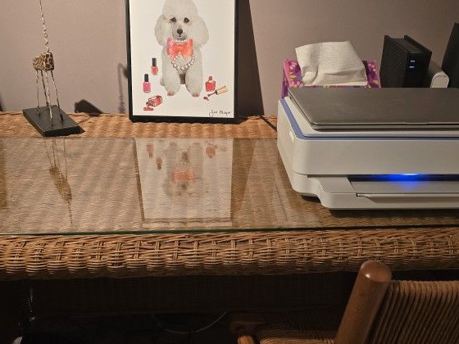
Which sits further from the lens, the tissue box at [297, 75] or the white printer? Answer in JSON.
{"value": "tissue box"}
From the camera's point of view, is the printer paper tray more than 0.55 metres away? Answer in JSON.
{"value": true}
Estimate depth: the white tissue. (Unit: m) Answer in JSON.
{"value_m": 1.51}
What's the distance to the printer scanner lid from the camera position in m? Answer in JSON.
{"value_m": 1.18}
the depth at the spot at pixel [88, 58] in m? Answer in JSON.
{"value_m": 1.54}
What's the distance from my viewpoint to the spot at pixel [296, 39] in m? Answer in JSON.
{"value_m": 1.57}
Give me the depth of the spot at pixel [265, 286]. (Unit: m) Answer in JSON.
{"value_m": 1.76}
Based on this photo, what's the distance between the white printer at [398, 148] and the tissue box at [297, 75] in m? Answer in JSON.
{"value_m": 0.47}
